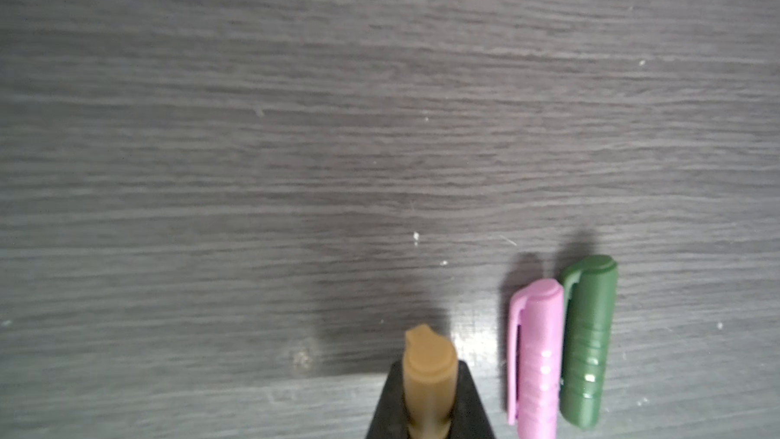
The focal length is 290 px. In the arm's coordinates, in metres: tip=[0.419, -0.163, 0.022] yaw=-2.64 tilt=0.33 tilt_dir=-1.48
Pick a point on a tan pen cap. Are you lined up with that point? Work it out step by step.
Tan pen cap: at (427, 372)
Going straight down, the gripper lands at: (424, 382)
Error right in the image ≈ -0.003 m
Error up in the image ≈ 0.022 m
Image right, in the arm's axes = (cos(yaw), sin(yaw)) = (cos(-2.64), sin(-2.64)) = (-0.877, -0.481)
Image up, in the arm's axes = (-sin(yaw), cos(yaw)) = (0.481, -0.877)
Move = error right · image right + error up · image up = -0.003 · (-0.877, -0.481) + 0.022 · (0.481, -0.877) = (0.013, -0.018) m
New position = tip + move = (0.419, -0.163) + (0.013, -0.018) = (0.432, -0.181) m
Distance to move = √(0.013² + (-0.018)²) = 0.022 m
Lined up (within 0.02 m)? 0.022 ≥ 0.02, so no
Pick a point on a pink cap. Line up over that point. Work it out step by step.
Pink cap: at (538, 368)
Going straight down, the gripper lands at: (424, 382)
Error right in the image ≈ 0.038 m
Error up in the image ≈ 0.003 m
Image right, in the arm's axes = (cos(yaw), sin(yaw)) = (cos(-2.64), sin(-2.64)) = (-0.877, -0.481)
Image up, in the arm's axes = (-sin(yaw), cos(yaw)) = (0.481, -0.877)
Move = error right · image right + error up · image up = 0.038 · (-0.877, -0.481) + 0.003 · (0.481, -0.877) = (-0.032, -0.021) m
New position = tip + move = (0.419, -0.163) + (-0.032, -0.021) = (0.387, -0.184) m
Distance to move = √((-0.032)² + (-0.021)²) = 0.038 m
Already lined up (within 0.02 m)? 0.038 ≥ 0.02, so no
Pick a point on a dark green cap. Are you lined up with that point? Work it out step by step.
Dark green cap: at (587, 344)
Going straight down, the gripper lands at: (424, 382)
Error right in the image ≈ 0.055 m
Error up in the image ≈ 0.010 m
Image right, in the arm's axes = (cos(yaw), sin(yaw)) = (cos(-2.64), sin(-2.64)) = (-0.877, -0.481)
Image up, in the arm's axes = (-sin(yaw), cos(yaw)) = (0.481, -0.877)
Move = error right · image right + error up · image up = 0.055 · (-0.877, -0.481) + 0.010 · (0.481, -0.877) = (-0.043, -0.035) m
New position = tip + move = (0.419, -0.163) + (-0.043, -0.035) = (0.376, -0.198) m
Distance to move = √((-0.043)² + (-0.035)²) = 0.055 m
Lined up (within 0.02 m)? 0.055 ≥ 0.02, so no
